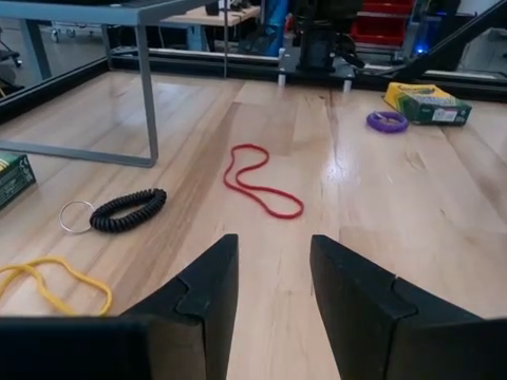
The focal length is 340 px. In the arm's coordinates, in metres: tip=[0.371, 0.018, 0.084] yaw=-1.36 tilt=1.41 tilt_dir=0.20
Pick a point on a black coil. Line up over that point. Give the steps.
Black coil: pixel (148, 198)
Where the gripper would land: below the image
Gap right in the image ≈ -0.088 m
Gap up in the image ≈ 0.154 m
Image right, in the arm's axes = (cos(yaw), sin(yaw)) = (cos(-1.36), sin(-1.36)) = (0.209, -0.978)
Image up, in the arm's axes = (-sin(yaw), cos(yaw)) = (0.978, 0.209)
Move = gap right × image right + gap up × image up = -0.088 × (0.209, -0.978) + 0.154 × (0.978, 0.209) = (0.132, 0.118) m
New position = tip + move = (0.371, 0.018) + (0.132, 0.118) = (0.503, 0.136) m
Distance to move = √(0.132² + 0.118²) = 0.177 m
Lined up before the move (within 0.02 m)? 0.177 ≥ 0.02, so no
